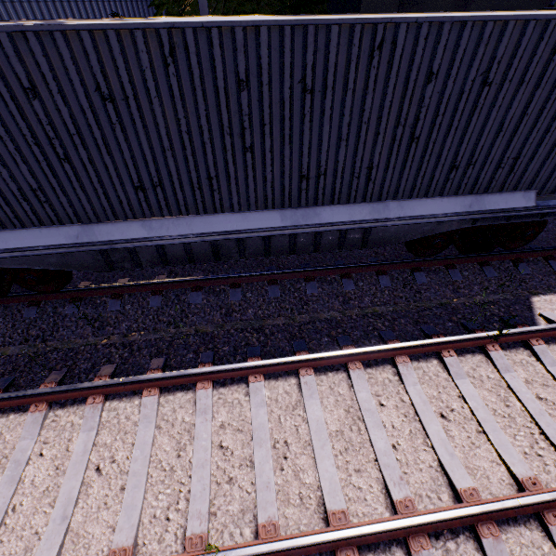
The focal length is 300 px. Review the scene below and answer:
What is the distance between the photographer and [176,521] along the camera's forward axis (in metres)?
3.32

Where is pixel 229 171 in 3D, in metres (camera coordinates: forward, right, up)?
(4.48, -0.73, 1.60)

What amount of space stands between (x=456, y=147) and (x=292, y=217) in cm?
280

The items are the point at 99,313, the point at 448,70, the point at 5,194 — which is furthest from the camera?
the point at 99,313

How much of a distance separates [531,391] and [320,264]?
408 centimetres

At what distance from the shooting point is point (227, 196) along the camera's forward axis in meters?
4.78

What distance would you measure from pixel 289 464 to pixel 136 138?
4.73m

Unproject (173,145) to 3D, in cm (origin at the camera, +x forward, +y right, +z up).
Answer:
(417, -146, 185)

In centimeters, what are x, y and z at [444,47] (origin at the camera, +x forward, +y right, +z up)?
(379, 212, 292)

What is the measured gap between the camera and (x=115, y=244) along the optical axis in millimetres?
4841

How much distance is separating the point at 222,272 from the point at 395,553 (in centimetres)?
508

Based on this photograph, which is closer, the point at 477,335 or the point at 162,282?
the point at 477,335

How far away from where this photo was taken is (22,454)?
12.5 ft

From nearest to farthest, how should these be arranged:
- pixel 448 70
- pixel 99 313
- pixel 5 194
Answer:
pixel 448 70, pixel 5 194, pixel 99 313

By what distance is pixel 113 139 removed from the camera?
13.2 ft

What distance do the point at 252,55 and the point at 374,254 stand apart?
4611 mm

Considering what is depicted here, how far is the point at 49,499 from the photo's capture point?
3488 mm

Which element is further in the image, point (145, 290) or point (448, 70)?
point (145, 290)

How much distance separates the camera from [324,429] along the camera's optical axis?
3977 millimetres

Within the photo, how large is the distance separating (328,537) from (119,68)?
5.62 m

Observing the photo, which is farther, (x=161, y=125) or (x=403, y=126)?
(x=403, y=126)

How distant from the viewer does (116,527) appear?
3.23m

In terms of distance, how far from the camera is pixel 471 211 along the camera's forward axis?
17.4 ft
